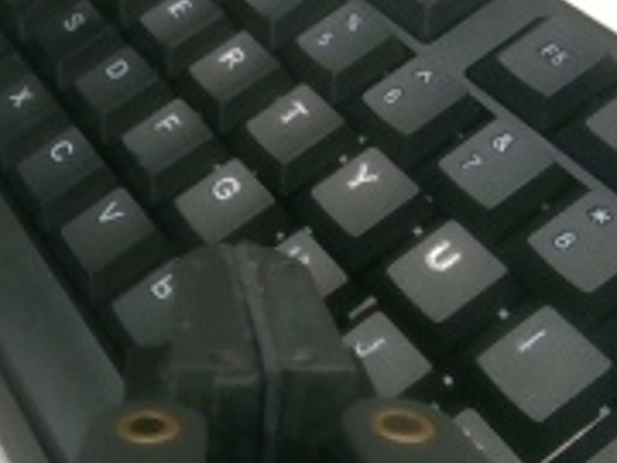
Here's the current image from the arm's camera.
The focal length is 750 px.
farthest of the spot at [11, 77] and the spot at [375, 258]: spot at [11, 77]
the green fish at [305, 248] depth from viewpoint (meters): Not in frame.
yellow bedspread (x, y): No yellow bedspread in this image.
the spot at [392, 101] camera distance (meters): 0.135
